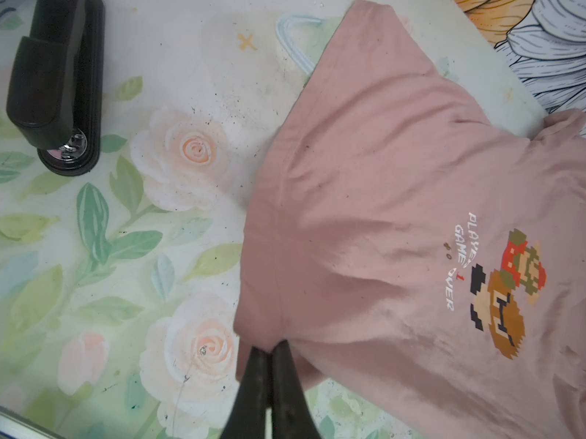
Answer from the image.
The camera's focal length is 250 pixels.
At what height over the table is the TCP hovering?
around 15.0 centimeters
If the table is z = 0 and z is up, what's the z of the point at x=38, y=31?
around 5.0 centimeters
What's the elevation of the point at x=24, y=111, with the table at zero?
around 6.1 centimeters
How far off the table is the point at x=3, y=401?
around 0.0 centimeters
